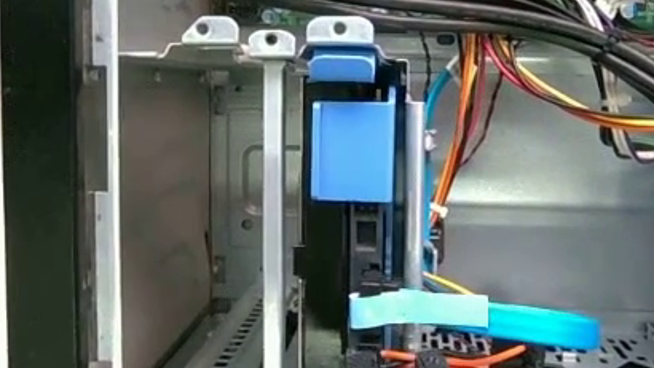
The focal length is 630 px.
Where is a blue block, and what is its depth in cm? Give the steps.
Position in the image: (353, 150)
Endpoints: (352, 102), (352, 203)
Size in the image = 203 - 102 = 101 px
Actual size ≈ 2.6 cm
Distance = focal length * actual size / size in the image = 630 * 2.6 / 101 = 16.2 cm
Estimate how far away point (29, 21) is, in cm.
15.1
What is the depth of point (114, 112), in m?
0.158
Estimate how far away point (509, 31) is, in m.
0.237
